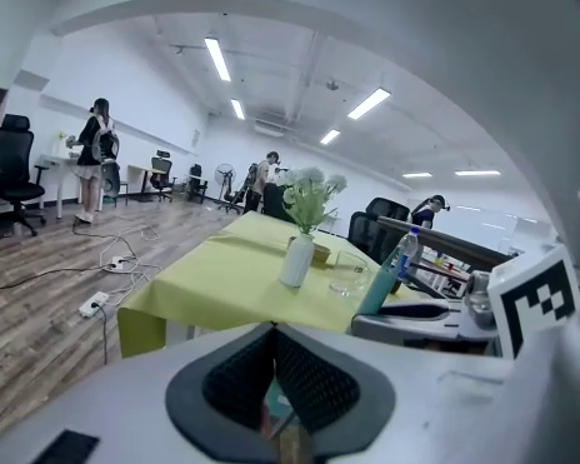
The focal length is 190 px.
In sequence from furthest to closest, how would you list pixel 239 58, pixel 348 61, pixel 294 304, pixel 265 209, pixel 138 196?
pixel 138 196 > pixel 239 58 > pixel 348 61 > pixel 265 209 > pixel 294 304

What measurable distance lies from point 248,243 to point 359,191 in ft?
19.237

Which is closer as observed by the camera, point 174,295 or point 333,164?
point 174,295

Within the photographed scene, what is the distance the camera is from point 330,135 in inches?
188.85

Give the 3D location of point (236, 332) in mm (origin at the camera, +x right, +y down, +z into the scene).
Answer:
(-28, 55, 93)

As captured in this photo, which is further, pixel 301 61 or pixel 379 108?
pixel 379 108

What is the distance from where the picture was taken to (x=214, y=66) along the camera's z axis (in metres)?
3.038

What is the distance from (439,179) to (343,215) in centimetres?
335.9

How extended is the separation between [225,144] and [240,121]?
0.911 m

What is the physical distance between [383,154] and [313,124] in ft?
7.882

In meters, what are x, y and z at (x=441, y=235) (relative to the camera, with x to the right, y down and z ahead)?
(0.663, 0.017, 0.720)

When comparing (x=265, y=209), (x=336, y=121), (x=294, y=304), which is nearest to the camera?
(x=294, y=304)

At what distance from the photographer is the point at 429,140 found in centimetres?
386.3

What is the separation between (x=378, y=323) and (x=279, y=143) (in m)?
6.216

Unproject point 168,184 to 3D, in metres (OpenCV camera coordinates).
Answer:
(-2.874, -1.144, 3.867)

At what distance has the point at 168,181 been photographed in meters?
3.854

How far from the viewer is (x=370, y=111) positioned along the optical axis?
3.732 metres

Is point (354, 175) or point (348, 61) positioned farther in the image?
point (354, 175)

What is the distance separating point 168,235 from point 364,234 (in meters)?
2.380

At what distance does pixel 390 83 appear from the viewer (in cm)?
264.9

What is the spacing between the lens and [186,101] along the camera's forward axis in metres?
3.938

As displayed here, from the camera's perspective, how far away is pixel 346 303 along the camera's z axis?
1.453 feet

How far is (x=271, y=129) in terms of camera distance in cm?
549.7
